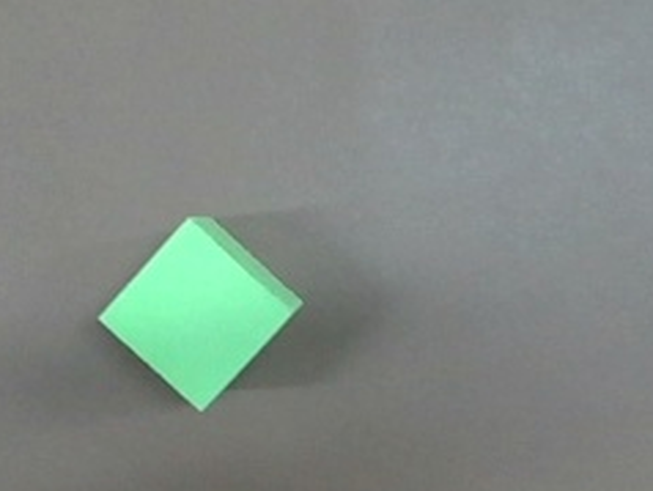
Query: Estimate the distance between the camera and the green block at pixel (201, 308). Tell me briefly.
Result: 46.0 cm, roughly.
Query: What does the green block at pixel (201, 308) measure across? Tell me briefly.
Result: It's about 6.0 cm across.
